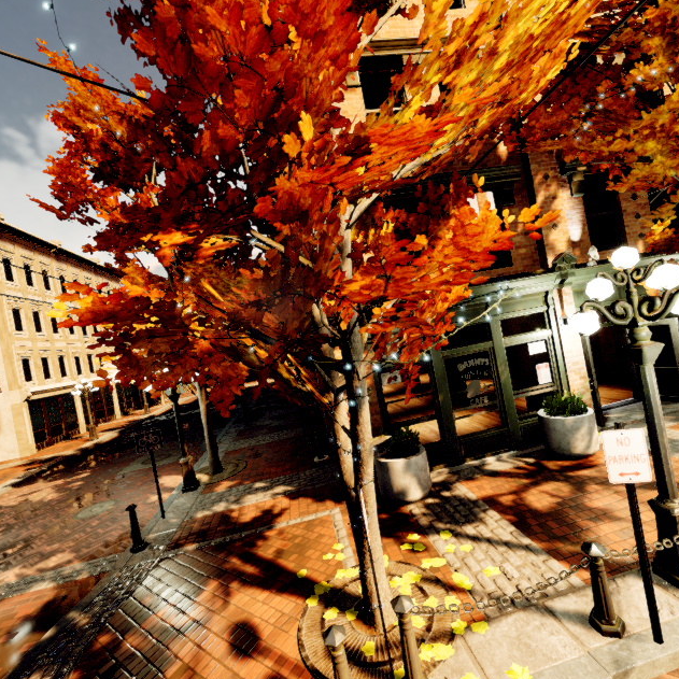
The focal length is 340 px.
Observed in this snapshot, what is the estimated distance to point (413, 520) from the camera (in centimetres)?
594

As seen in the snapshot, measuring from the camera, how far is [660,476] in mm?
3770

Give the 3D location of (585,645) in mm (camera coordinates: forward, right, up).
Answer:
(3277, 2345, -2905)

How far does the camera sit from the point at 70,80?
718 centimetres

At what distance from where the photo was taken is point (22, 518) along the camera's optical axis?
9981mm

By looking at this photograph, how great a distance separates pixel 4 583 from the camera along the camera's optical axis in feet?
21.6

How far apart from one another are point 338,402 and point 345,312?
6.09ft

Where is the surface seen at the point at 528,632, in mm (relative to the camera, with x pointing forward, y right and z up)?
(3510, 1930, -2980)

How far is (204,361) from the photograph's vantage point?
2680mm

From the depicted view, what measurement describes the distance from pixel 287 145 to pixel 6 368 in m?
26.0

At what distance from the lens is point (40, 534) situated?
8.60 meters

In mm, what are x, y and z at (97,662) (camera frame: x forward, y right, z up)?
(4315, -3023, -4030)

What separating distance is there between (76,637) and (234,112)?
6.79m

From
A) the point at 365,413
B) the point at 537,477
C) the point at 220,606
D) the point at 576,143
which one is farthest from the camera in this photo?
the point at 537,477

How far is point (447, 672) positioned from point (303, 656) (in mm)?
1485

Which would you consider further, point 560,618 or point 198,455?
point 198,455

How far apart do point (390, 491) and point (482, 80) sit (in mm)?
6216

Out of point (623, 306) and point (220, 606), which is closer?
point (623, 306)

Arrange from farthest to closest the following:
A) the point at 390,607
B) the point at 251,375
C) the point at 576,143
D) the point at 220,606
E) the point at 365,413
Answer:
the point at 251,375 > the point at 576,143 > the point at 220,606 > the point at 390,607 > the point at 365,413

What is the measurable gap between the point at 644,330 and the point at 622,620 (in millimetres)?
2902

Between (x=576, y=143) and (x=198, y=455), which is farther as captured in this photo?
(x=198, y=455)

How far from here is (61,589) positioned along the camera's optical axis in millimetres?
6041

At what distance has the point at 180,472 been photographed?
452 inches
